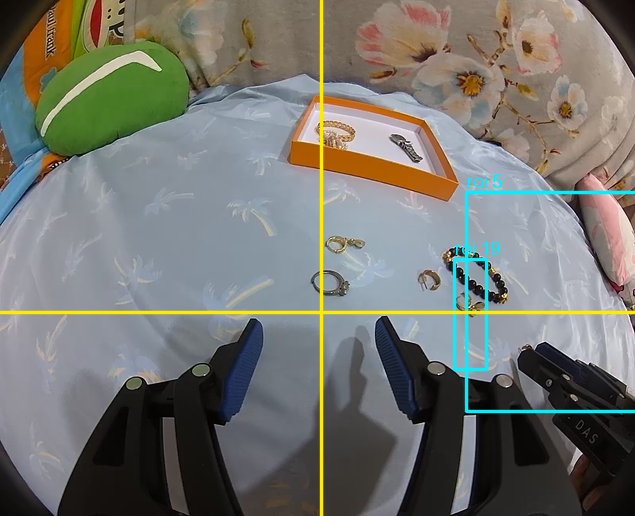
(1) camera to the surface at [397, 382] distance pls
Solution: approx. 8.1 cm
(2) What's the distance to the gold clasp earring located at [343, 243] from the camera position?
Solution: approx. 19.0 cm
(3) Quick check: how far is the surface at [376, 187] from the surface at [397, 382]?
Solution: approx. 22.6 cm
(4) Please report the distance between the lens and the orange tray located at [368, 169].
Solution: approx. 26.3 cm
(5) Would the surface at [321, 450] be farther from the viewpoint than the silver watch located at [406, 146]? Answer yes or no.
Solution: no
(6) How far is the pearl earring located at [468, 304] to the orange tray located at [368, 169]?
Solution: approx. 18.0 cm
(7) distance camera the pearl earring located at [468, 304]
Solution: approx. 16.5 cm
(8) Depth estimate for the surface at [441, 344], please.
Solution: approx. 14.1 cm
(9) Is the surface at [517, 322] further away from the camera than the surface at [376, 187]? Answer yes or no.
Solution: no
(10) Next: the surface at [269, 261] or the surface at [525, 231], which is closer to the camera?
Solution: the surface at [269, 261]
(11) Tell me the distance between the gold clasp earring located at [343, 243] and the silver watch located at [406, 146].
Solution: approx. 24.6 cm
